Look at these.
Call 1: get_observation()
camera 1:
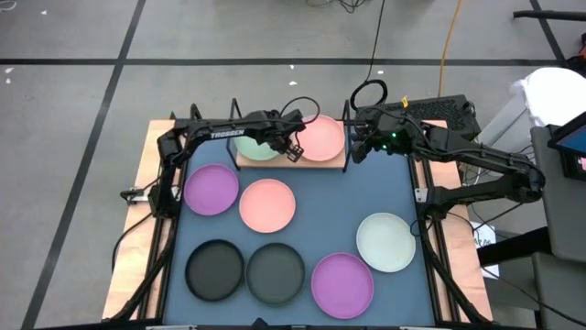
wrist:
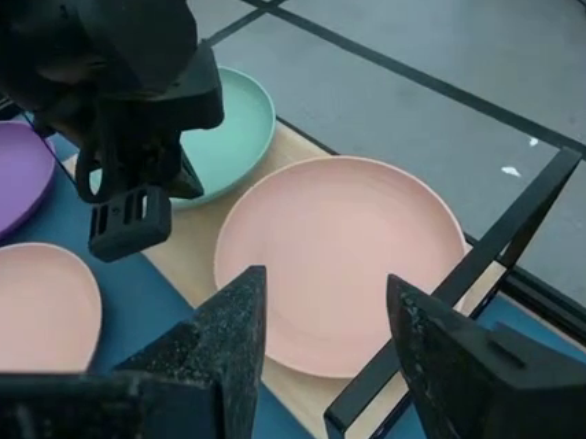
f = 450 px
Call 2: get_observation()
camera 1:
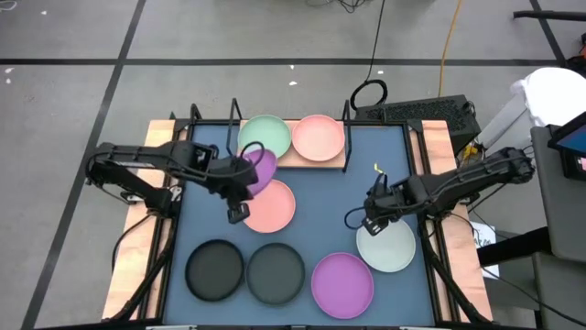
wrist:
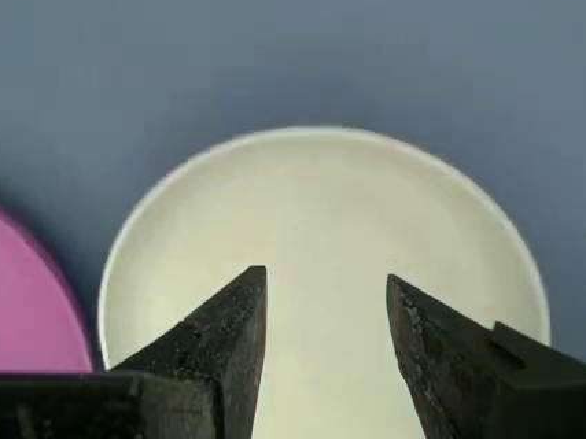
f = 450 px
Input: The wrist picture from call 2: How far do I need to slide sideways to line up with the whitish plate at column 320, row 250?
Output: 1.0 cm right
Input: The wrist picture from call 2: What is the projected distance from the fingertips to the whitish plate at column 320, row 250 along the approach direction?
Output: 9.6 cm
